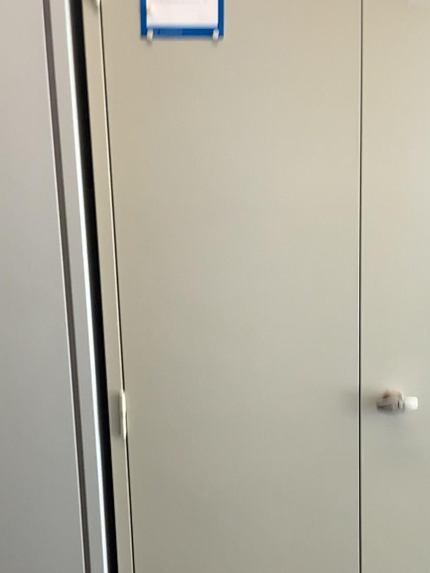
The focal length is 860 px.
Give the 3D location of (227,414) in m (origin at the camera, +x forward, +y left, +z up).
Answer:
(1.68, -0.02, -0.25)

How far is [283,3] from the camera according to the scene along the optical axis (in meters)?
1.59

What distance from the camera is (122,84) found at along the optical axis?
62.6 inches

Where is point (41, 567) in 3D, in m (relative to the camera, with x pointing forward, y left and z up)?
(1.68, 0.35, -0.56)

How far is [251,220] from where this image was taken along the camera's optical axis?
1.64 metres

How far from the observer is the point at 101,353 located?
1652 millimetres

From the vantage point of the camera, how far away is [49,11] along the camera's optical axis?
1.53 meters

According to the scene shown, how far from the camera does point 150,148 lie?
5.28 feet

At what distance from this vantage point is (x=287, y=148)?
1.63 meters

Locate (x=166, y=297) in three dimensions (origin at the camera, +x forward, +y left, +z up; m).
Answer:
(1.65, 0.09, -0.02)

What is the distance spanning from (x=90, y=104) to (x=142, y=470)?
27.9 inches

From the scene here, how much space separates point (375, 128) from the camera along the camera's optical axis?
1630mm

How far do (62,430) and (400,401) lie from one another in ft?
2.17

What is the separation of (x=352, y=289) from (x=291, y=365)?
7.5 inches

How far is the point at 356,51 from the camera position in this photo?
5.28ft
